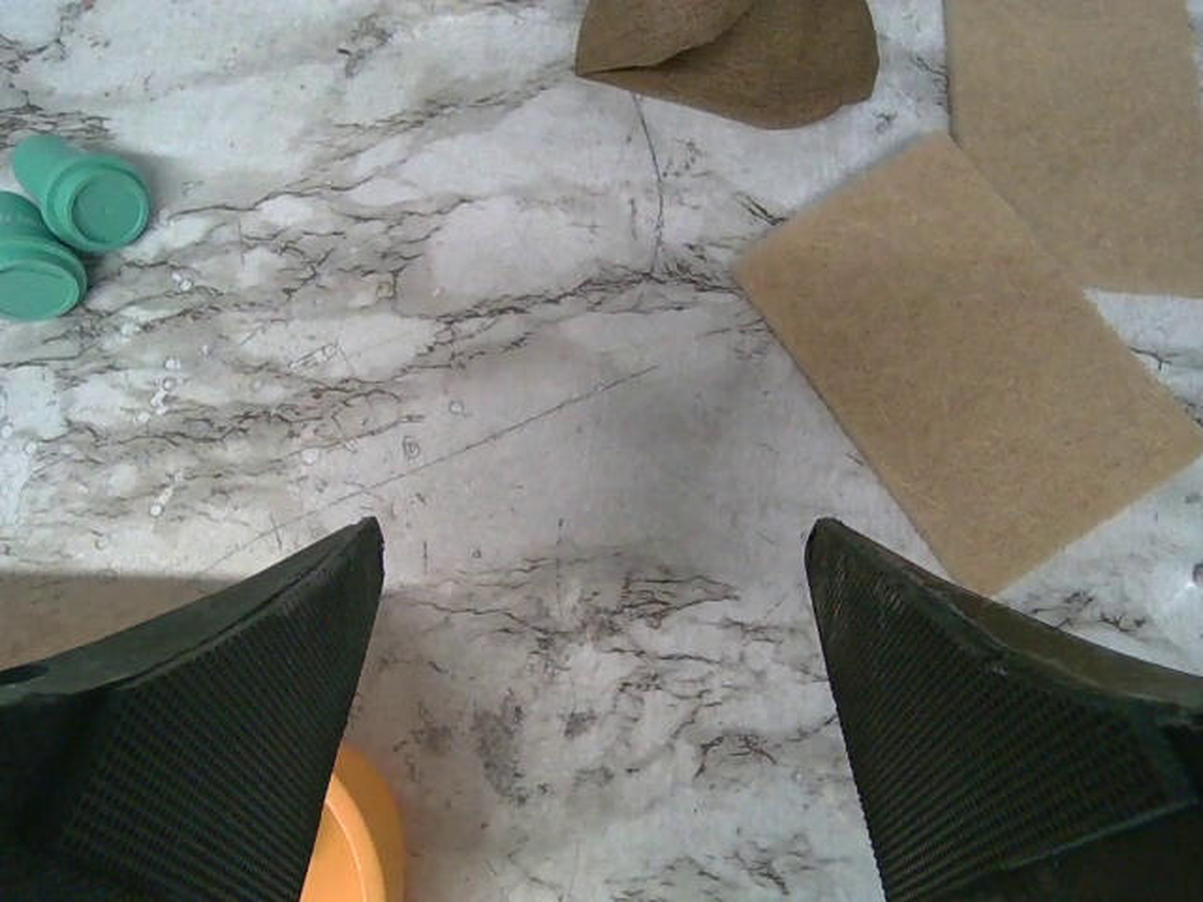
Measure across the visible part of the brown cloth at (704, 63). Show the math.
True size: about 12.0 cm
Edge pixels: (576, 63), (876, 63)
Size in pixels = 876 - 576 = 300 px
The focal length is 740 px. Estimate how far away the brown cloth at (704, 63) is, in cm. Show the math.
Distance = focal length * true size / size in pixels = 740 * 12.0 / 300 = 29.6 cm
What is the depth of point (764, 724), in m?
0.242
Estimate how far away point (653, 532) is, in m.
0.258
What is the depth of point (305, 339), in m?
0.276
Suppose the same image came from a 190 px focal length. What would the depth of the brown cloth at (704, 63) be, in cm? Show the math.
Distance = focal length * true size / size in pixels = 190 * 12.0 / 300 = 7.6 cm
